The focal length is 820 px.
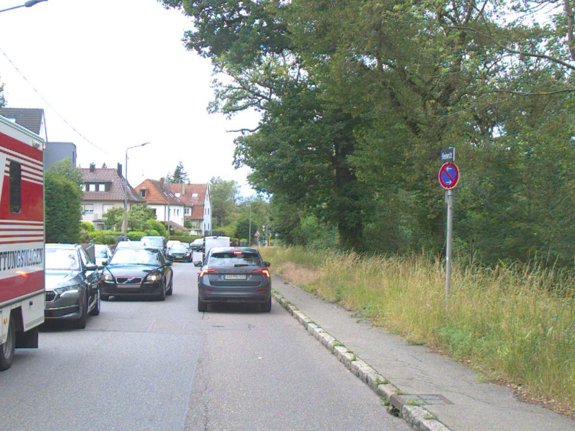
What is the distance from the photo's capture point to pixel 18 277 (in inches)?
378

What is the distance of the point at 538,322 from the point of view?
29.5 ft

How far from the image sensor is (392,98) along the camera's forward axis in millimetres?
26471

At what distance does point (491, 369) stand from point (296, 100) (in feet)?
86.3

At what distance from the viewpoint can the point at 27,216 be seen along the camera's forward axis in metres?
10.1

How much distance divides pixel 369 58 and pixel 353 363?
51.9ft

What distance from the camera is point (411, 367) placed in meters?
9.84

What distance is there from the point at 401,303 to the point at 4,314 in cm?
791

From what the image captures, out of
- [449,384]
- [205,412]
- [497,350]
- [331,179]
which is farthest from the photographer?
[331,179]

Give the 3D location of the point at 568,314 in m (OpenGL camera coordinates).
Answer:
(2.96, -1.00, -8.86)

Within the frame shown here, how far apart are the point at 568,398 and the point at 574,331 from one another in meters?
0.59

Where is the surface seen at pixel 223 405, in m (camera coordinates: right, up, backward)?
(-0.62, -1.76, -7.88)

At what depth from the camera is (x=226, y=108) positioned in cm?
6931

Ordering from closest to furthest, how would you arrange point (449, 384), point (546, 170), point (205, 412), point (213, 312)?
point (205, 412), point (449, 384), point (546, 170), point (213, 312)

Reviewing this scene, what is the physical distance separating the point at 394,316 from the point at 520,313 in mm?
4445

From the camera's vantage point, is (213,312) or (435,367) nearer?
(435,367)

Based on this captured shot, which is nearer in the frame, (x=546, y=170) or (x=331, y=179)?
(x=546, y=170)

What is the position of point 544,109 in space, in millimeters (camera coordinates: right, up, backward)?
(7528, 2953, -24750)

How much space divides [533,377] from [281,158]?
27015 millimetres

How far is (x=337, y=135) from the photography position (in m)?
34.1

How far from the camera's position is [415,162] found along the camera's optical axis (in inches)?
997

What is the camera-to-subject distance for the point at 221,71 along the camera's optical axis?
6801 cm

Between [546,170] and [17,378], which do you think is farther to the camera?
[546,170]
